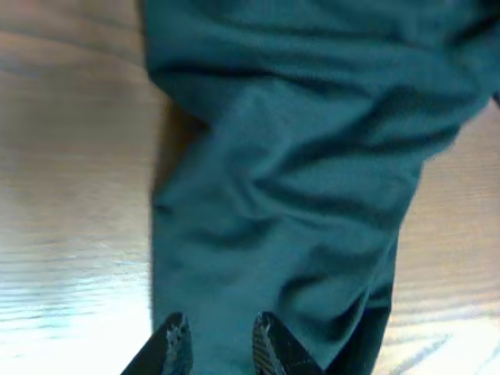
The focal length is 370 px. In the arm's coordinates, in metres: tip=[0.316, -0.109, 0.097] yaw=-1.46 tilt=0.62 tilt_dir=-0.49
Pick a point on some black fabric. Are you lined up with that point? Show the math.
Black fabric: pixel (333, 87)
Where the gripper would land if lowered vertically: (144, 271)
Offset right in the image ≈ 0.117 m
Offset up in the image ≈ 0.115 m
Image right, in the arm's axes = (cos(yaw), sin(yaw)) = (cos(-1.46), sin(-1.46)) = (0.111, -0.994)
Image up, in the arm's axes = (-sin(yaw), cos(yaw)) = (0.994, 0.111)
Move = offset right × image right + offset up × image up = 0.117 × (0.111, -0.994) + 0.115 × (0.994, 0.111) = (0.127, -0.104) m
Target = tip + move = (0.316, -0.109) + (0.127, -0.104) = (0.443, -0.213) m
Length of the move = √(0.127² + (-0.104)²) = 0.164 m
Lined up (within 0.02 m)? 0.164 ≥ 0.02, so no
